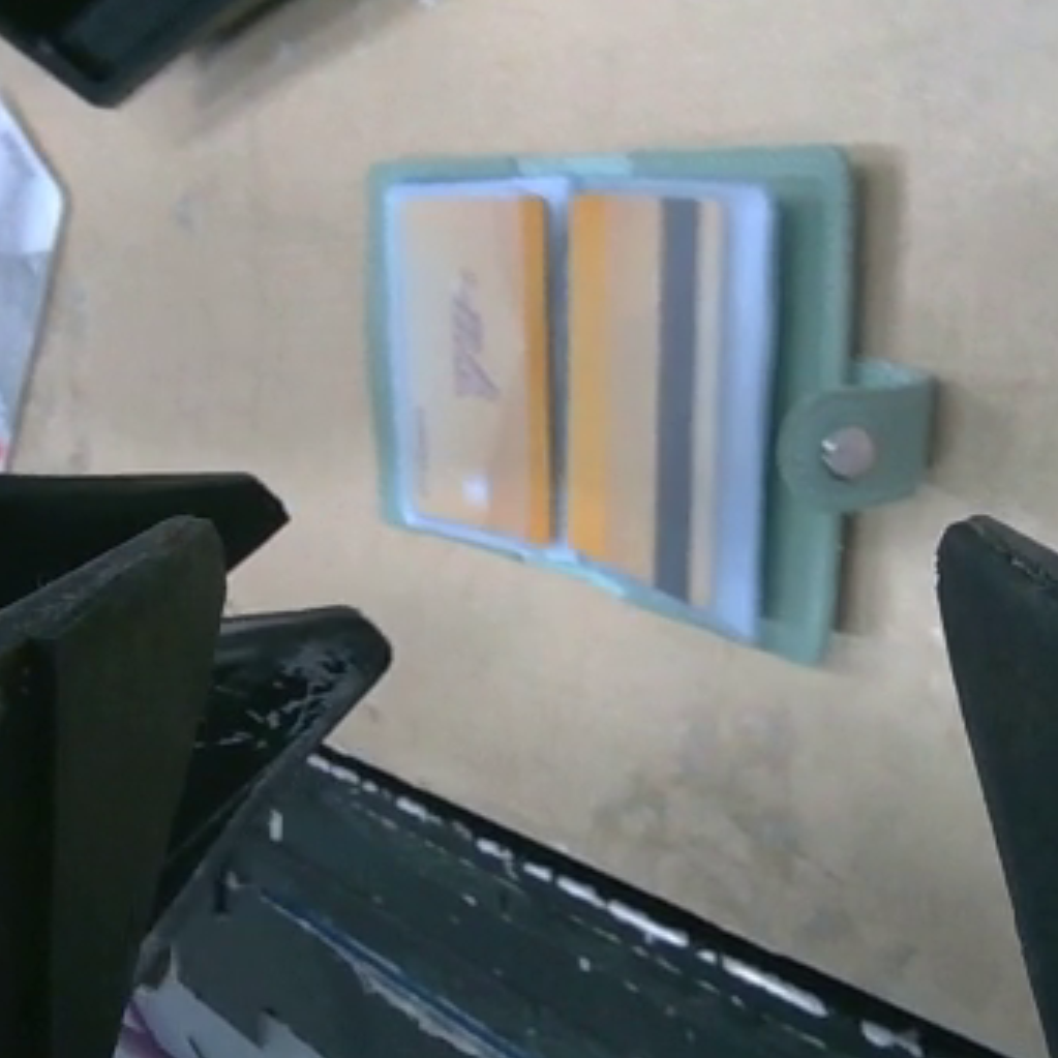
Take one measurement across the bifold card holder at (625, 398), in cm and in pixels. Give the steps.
Real size ≈ 10.4 cm
Edge pixels: (642, 152), (658, 608)
Size in pixels = √((658 - 642)² + (608 - 152)²) = 456 px
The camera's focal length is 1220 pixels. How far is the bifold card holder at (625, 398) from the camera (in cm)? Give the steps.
Distance = focal length · real size / size in pixels = 1220 · 10.4 / 456 = 27.8 cm
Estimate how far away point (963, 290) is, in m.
0.227
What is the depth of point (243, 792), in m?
0.181
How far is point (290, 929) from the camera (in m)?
0.426
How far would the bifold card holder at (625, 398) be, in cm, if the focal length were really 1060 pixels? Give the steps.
Distance = focal length · real size / size in pixels = 1060 · 10.4 / 456 = 24.2 cm
